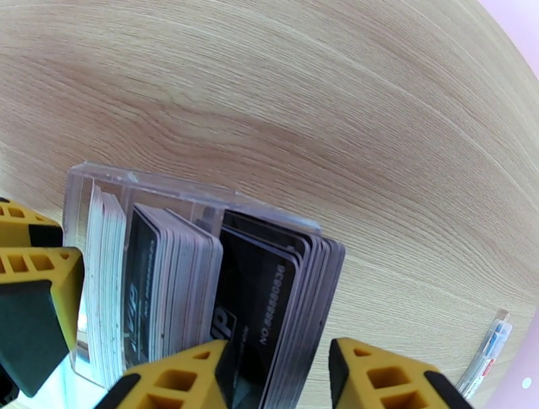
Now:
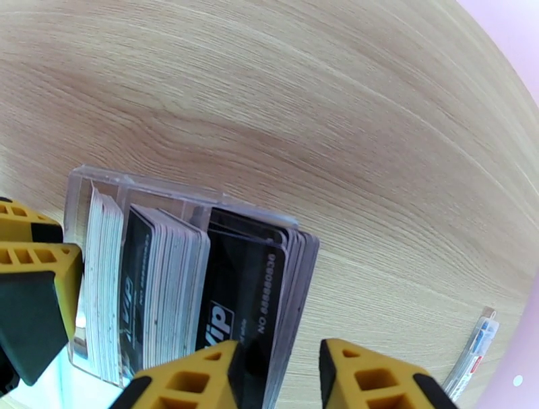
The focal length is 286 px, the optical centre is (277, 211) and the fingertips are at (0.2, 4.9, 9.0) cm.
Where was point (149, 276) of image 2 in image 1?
[154, 286]
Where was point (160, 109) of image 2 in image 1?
[168, 102]
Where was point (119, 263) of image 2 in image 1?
[122, 270]
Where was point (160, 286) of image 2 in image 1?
[166, 297]
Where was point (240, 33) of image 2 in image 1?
[253, 21]
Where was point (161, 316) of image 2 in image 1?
[168, 329]
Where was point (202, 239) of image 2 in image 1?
[214, 246]
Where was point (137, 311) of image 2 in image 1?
[142, 322]
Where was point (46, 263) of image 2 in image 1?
[43, 271]
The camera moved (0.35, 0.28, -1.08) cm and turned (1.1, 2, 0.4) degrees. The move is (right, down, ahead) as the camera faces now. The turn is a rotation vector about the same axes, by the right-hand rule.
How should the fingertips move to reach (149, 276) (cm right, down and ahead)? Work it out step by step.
Same point in image 1: (154, 286)
Lens distortion: small
Corrected for the turn = (154, 286) rotated by (-1.1, -2, -0.4) degrees = (142, 294)
Disparity in y = 294 - 276 = 18 px
Pixels from centre = 294 - 211 = 83 px
Depth = (focal length × move down - pixels from centre × move ahead) / disparity = (286 × 0.28 - 83 × (-1.08)) / 18 = (80.08 - (-89.64)) / 18 = 169.72 / 18 = 9.4 cm
Right of the camera ≈ -4.7 cm
Down from the camera ≈ 2.4 cm
Offset = (right, down, depth) - fingertips = (-4.7, 2.4, 9.4) - (0.2, 4.9, 9.0) = (-4.9, -2.5, 0.4) cm
Between the fingers? no
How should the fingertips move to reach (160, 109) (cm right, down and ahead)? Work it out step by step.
Same point in image 1: (168, 102)
Lens distortion: small
Corrected for the turn = (168, 102) rotated by (-1.1, -2, -0.4) degrees = (156, 108)
Disparity in x = 156 - 160 = -4 px, too small to triangulate
Estimated depth ≈ 14.5 cm
Right of the camera ≈ -6.7 cm
Down from the camera ≈ -5.8 cm
Offset = (right, down, depth) - fingertips = (-6.7, -5.8, 14.5) - (0.2, 4.9, 9.0) = (-6.9, -10.7, 5.5) cm
Between the fingers? no
